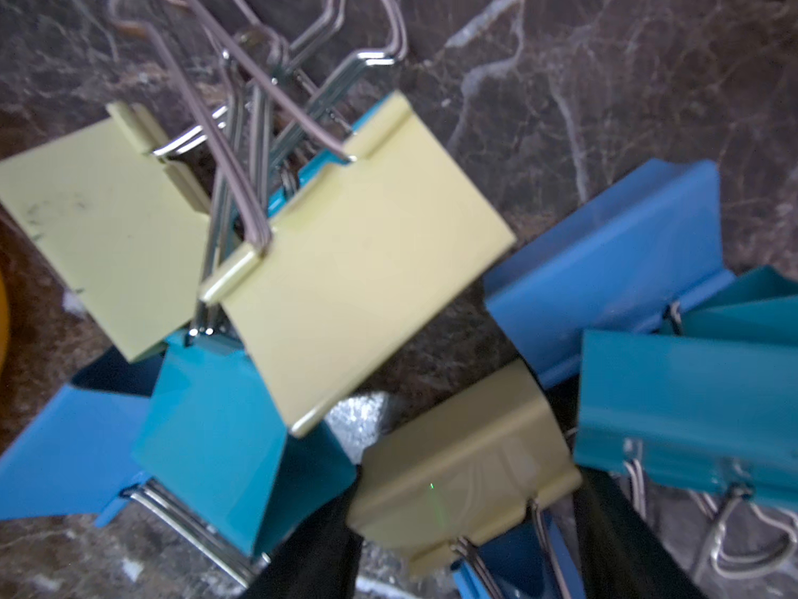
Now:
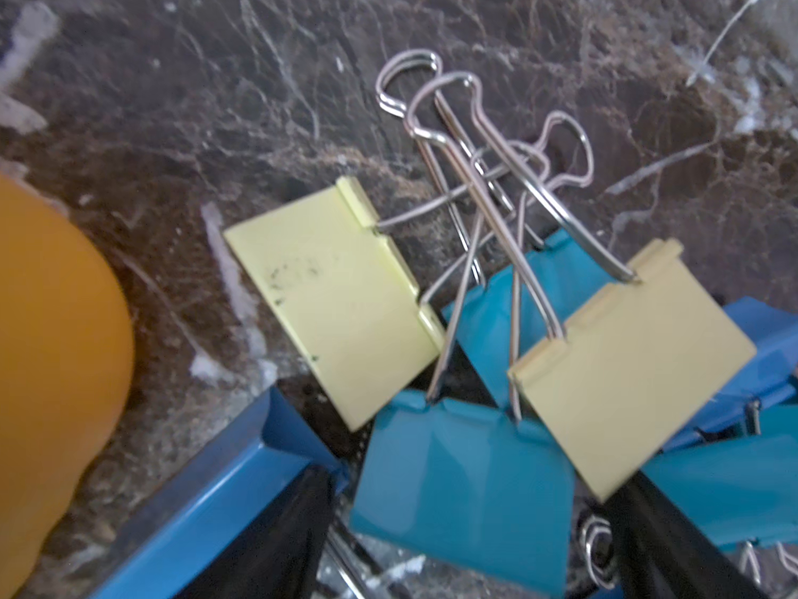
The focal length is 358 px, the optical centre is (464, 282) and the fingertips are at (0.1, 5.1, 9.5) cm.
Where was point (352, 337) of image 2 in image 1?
[121, 267]
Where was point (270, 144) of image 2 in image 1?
[78, 77]
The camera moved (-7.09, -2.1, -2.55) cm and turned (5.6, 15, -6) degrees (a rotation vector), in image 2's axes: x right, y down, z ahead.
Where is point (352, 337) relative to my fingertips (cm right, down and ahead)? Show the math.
Same point in image 1: (121, 267)
Lens distortion: small
With the camera's turn undone = (121, 267) rotated by (-5.6, -15, 6) degrees = (-120, 247)
Shift in x = -120 - 352 = -472 px
Pixels from centre = -120 - 464 = -584 px
Depth = (focal length * move right - pixels from centre * move ahead) / shift = (358 * (-7.09) - (-584) * (-2.55)) / (-472) = (-2538.22 - 1489.2) / (-472) = -4027.42 / (-472) = 8.5 cm
Right of the camera = (x - centre x) * depth / focal length = (352 - 464) * 8.5 / 358 = -2.7 cm
Down from the camera = (y - centre y) * depth / focal length = (337 - 282) * 8.5 / 358 = 1.3 cm
From the fingertips = (right, down, depth) - fingertips = (-2.7, 1.3, 8.5) - (0.1, 5.1, 9.5) = (-2.8, -3.8, -1.0) cm
If I closed now, would that point be between the fingertips? no
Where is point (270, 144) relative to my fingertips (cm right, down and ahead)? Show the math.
Same point in image 1: (78, 77)
Lens distortion: small
With the camera's turn undone = (78, 77) rotated by (-5.6, -15, 6) degrees = (-130, -8)
Shift in x = -130 - 270 = -400 px
Pixels from centre = -130 - 464 = -594 px
Depth = (focal length * move right - pixels from centre * move ahead) / shift = (358 * (-7.09) - (-594) * (-2.55)) / (-400) = (-2538.22 - 1514.7) / (-400) = -4052.92 / (-400) = 10.1 cm
Right of the camera ≈ -5.5 cm
Down from the camera ≈ -3.6 cm
From the fingertips = (right, down, depth) - fingertips = (-5.5, -3.6, 10.1) - (0.1, 5.1, 9.5) = (-5.6, -8.7, 0.6) cm
If I closed now, would that point be between the fingertips? no
